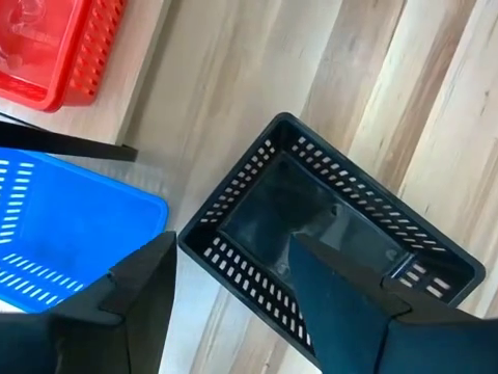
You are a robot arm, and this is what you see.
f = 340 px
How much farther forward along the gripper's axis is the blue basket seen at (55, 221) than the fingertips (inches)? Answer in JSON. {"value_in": 7.0}
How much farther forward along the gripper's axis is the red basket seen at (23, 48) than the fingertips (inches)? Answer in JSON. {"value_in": 6.7}
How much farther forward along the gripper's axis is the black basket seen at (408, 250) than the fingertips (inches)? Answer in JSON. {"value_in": 4.9}
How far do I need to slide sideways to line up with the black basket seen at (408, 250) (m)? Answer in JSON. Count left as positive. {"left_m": -0.140}
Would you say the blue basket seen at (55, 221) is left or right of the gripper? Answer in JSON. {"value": "left"}
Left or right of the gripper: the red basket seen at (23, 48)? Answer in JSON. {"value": "left"}
